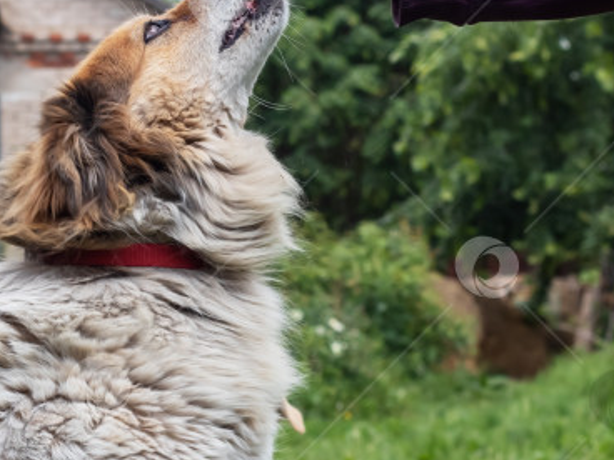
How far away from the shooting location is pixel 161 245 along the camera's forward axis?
9.40ft

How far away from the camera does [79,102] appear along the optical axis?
3.03 metres

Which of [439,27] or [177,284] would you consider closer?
[177,284]

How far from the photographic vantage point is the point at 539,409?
10.2m

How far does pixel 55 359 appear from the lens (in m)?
2.57

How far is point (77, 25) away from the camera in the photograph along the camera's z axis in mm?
16433

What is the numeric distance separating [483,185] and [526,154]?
81cm

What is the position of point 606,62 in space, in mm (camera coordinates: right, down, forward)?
(2858, -1602, 12838)

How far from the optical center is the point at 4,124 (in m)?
16.5

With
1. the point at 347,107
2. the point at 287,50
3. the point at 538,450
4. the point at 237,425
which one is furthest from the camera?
the point at 347,107

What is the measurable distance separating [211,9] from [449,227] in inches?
459

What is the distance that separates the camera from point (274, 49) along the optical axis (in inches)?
132

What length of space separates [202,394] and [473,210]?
1219 centimetres

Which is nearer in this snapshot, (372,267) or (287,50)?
(287,50)

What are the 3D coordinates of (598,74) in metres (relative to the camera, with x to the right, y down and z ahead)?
(2.74, -1.47, 12.65)

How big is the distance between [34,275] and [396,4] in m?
0.97

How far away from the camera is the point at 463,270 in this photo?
37.9 feet

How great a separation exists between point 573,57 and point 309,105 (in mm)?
3697

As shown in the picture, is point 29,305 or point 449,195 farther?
point 449,195

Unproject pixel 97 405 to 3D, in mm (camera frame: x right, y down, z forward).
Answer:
(-409, 344, 2508)

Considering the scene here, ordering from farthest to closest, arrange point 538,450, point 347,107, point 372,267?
1. point 347,107
2. point 372,267
3. point 538,450

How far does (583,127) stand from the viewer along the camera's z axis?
13.6 metres

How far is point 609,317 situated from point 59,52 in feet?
24.4
